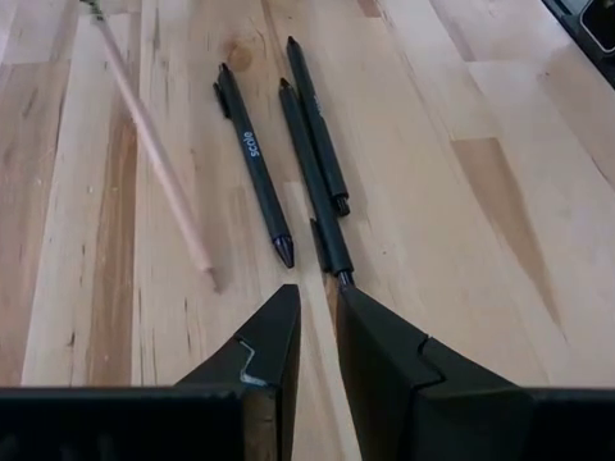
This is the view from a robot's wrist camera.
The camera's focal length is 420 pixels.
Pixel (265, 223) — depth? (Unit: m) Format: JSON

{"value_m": 0.208}

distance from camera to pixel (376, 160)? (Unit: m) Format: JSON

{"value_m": 0.236}

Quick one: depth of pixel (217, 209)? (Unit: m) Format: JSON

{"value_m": 0.210}

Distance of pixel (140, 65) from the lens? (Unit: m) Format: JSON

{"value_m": 0.262}

